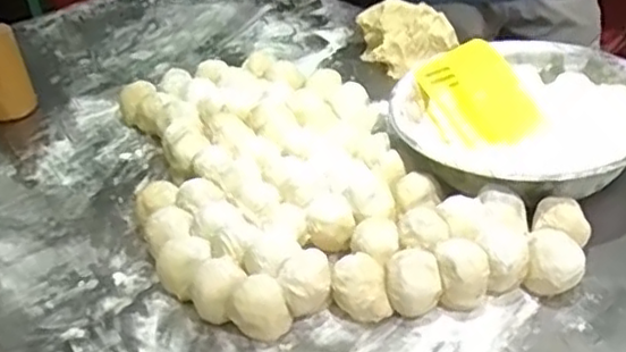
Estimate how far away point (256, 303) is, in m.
0.623
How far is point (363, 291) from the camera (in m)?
0.627
